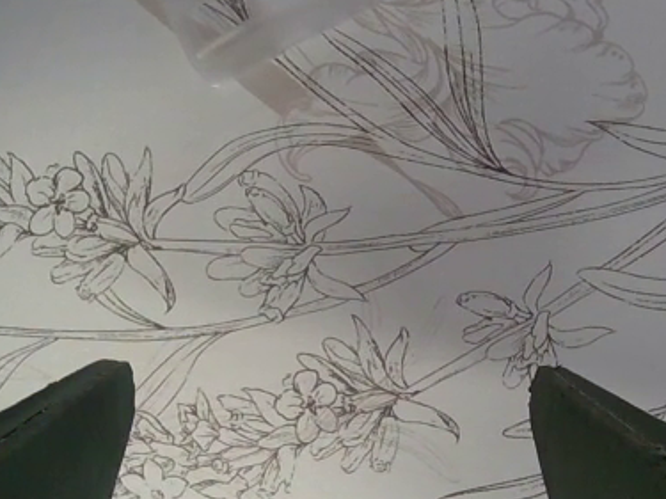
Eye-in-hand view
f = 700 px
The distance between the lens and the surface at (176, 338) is 21.8 centimetres.
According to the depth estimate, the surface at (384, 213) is 21.3 centimetres from the camera.
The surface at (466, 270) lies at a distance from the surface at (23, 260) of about 13.9 centimetres.
